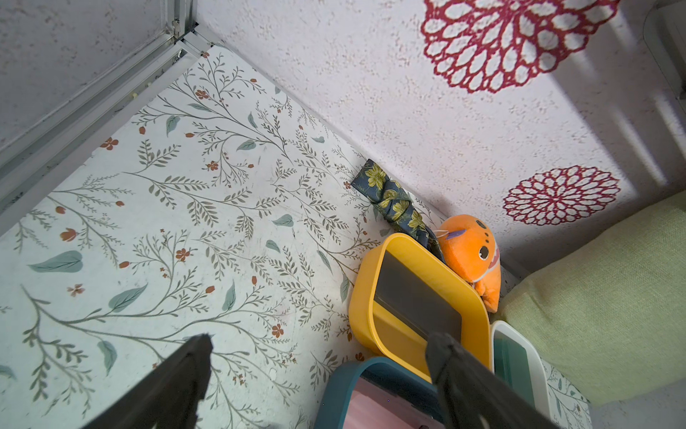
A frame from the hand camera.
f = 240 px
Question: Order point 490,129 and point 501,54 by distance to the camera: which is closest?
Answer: Point 501,54

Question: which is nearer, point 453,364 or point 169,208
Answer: Point 453,364

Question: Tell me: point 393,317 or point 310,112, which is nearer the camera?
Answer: Point 393,317

